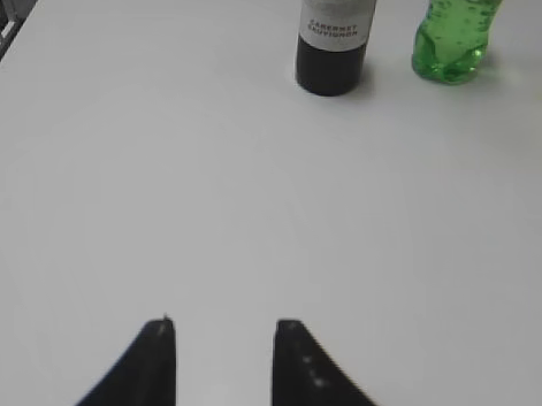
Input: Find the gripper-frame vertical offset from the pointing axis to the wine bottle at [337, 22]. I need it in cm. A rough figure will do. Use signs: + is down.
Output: -6
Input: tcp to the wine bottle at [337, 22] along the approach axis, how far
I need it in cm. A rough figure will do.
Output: 38
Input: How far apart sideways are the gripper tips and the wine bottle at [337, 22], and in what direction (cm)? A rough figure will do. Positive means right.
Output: 9
